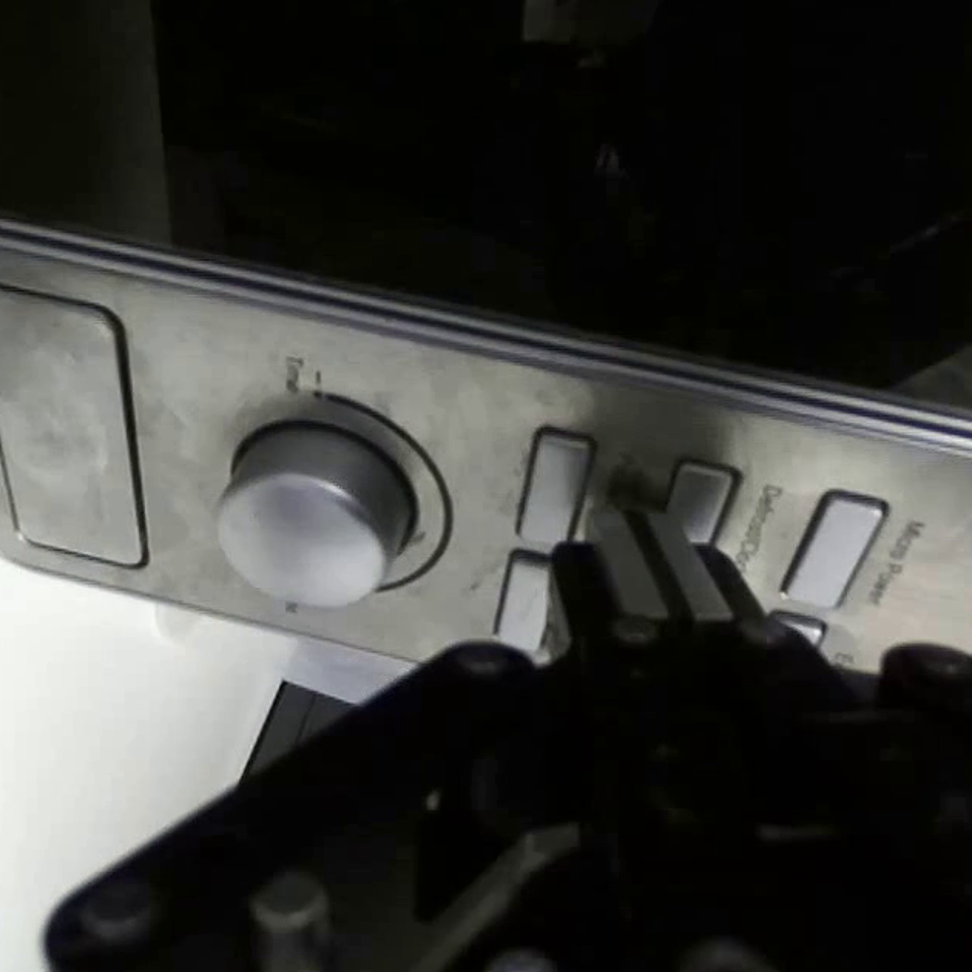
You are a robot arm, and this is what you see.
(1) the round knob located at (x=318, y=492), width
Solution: 2.9cm wide.
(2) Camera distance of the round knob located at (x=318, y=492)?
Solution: It's about 17.8cm away.
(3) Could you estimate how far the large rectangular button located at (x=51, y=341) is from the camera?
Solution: Roughly 18.5cm.
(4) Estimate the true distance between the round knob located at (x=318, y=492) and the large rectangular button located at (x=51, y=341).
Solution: 5.1cm or so.
